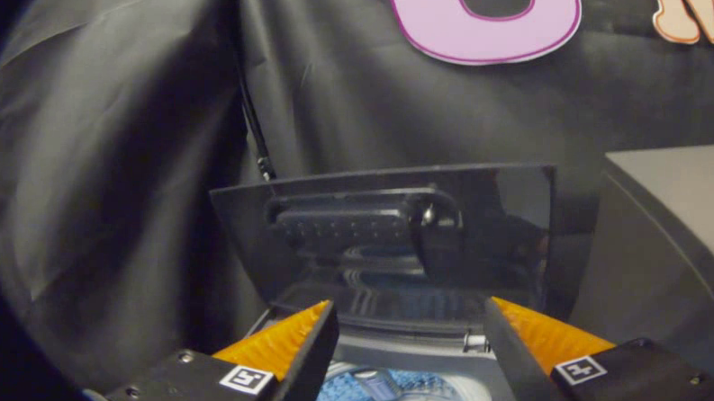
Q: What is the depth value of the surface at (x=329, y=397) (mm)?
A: approx. 288 mm
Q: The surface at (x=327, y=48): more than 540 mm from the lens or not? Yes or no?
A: no
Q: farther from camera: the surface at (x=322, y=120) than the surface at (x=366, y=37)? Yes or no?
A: yes
